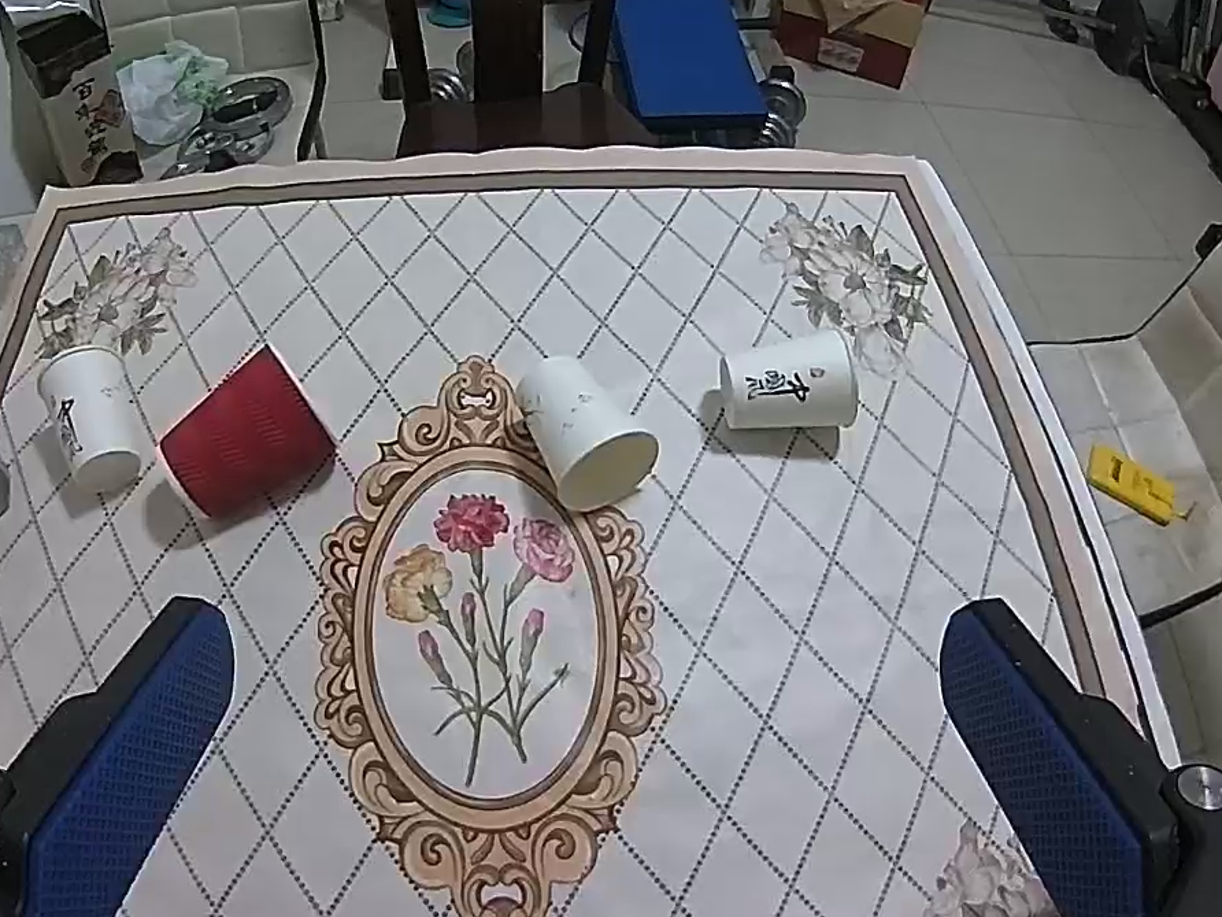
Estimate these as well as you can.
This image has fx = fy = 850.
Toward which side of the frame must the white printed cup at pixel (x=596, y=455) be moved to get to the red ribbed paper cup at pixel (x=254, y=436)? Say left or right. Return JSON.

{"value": "left"}

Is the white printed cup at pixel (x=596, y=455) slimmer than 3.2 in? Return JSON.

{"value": true}

